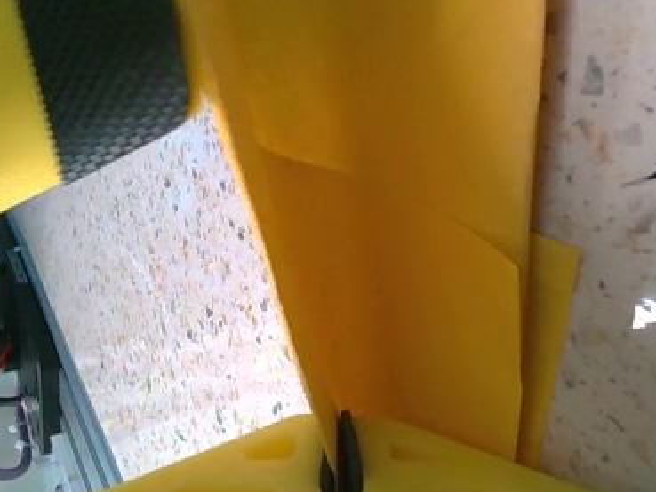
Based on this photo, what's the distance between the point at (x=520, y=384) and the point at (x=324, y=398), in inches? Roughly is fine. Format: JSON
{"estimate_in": 1}

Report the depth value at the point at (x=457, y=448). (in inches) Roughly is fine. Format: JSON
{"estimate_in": 3}

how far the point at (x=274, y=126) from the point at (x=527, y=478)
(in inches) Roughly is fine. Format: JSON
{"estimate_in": 2}

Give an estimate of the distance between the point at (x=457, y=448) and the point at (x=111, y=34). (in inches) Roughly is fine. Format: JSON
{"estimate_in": 2}

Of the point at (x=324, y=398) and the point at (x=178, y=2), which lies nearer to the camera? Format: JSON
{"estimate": "point at (x=178, y=2)"}

